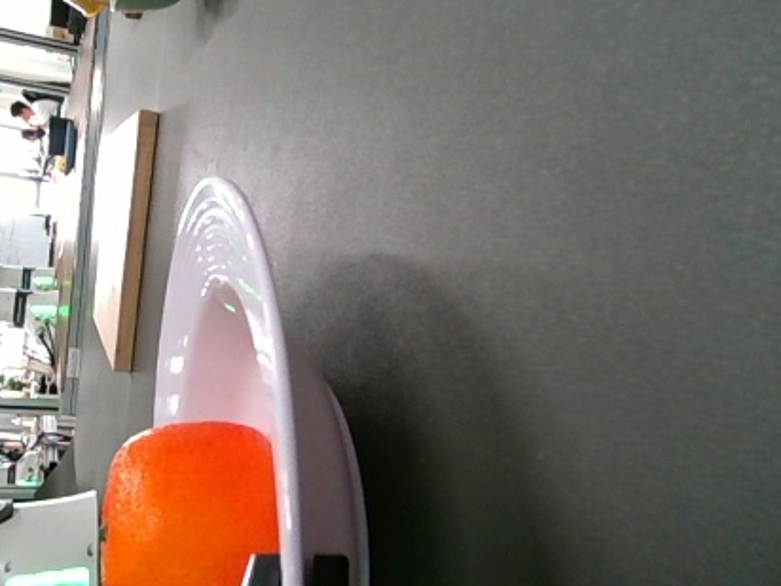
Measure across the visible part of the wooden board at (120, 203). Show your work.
True size ≈ 23.4 cm
Edge pixels: (105, 350), (130, 118)
Size in the image = √((130 − 105)² + (350 − 118)²) = 233 px
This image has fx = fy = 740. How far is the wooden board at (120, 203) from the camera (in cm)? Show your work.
Distance = focal length × true size ÷ size in the image = 740 × 23.4 ÷ 233 = 74.3 cm
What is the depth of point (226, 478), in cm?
19.1
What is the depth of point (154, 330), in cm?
57.5
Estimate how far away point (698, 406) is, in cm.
10.7
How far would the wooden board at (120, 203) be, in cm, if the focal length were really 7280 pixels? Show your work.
Distance = focal length × true size ÷ size in the image = 7280 × 23.4 ÷ 233 = 731.1 cm
